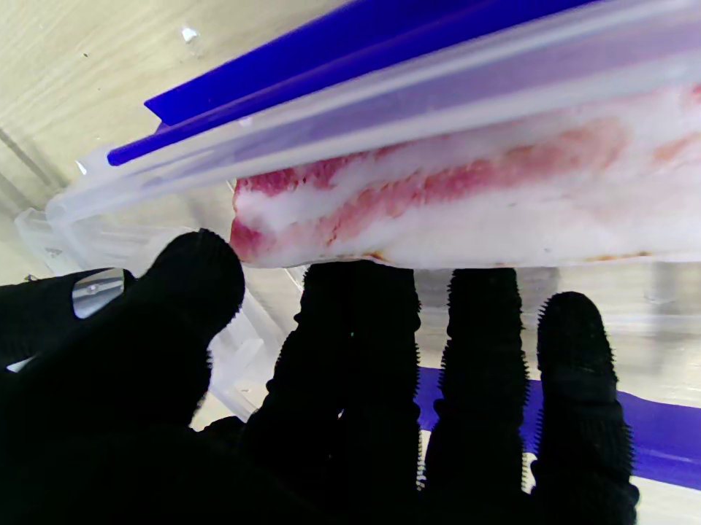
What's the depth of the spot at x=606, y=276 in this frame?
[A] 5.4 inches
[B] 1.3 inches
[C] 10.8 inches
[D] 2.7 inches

A

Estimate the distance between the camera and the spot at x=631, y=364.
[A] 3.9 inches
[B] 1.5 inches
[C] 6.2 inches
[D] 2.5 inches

C

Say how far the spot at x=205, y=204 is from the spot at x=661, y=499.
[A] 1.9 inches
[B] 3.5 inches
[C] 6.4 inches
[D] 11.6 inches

D

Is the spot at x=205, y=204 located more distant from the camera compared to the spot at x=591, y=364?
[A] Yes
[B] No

A

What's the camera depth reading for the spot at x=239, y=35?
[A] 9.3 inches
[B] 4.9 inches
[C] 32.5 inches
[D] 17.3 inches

B

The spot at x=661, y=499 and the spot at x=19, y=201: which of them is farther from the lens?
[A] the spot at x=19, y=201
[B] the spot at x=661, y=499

A

